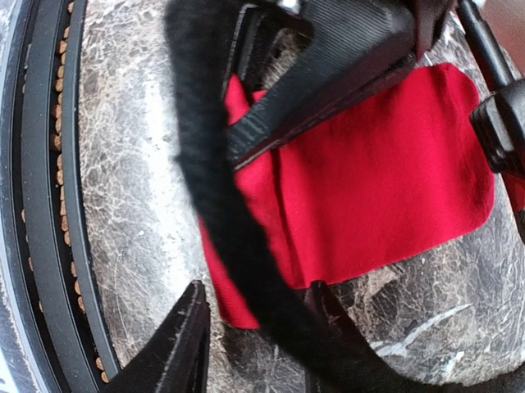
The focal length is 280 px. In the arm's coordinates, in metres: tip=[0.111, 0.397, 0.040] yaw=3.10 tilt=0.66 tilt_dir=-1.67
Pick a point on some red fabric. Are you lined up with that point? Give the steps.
Red fabric: at (389, 180)
Going straight down, the gripper lands at: (255, 279)
Gap right in the image ≈ 0.053 m
Gap up in the image ≈ 0.038 m
Image right, in the arm's axes = (cos(yaw), sin(yaw)) = (cos(3.10), sin(3.10)) = (-0.999, 0.042)
Image up, in the arm's axes = (-sin(yaw), cos(yaw)) = (-0.042, -0.999)
Move = gap right * image right + gap up * image up = 0.053 * (-0.999, 0.042) + 0.038 * (-0.042, -0.999) = (-0.055, -0.036) m
Target = tip + move = (0.111, 0.397) + (-0.055, -0.036) = (0.056, 0.361) m
Length of the move = sqrt((-0.055)^2 + (-0.036)^2) = 0.066 m
Lined up (within 0.02 m)? 0.066 >= 0.02, so no
